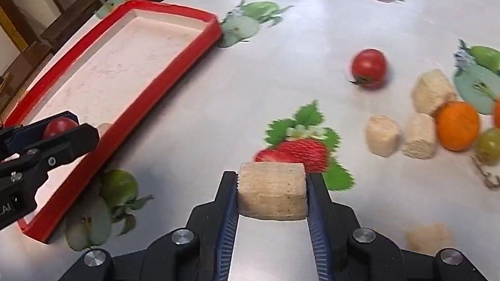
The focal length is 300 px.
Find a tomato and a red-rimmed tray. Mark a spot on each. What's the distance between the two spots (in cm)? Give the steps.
Tomato: at (370, 65), depth ≈ 22.3 cm
Red-rimmed tray: at (143, 45), depth ≈ 35.0 cm
Gap in the image plane ≈ 24.6 cm
Depth gap = 35.0 - 22.3 = 12.7 cm
Straight-line distance = √(gap in the image plane² + depth gap²) = √(24.6² + 12.7²) = 27.7 cm
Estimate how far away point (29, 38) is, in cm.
152.1
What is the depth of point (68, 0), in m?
1.711
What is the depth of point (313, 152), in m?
0.215
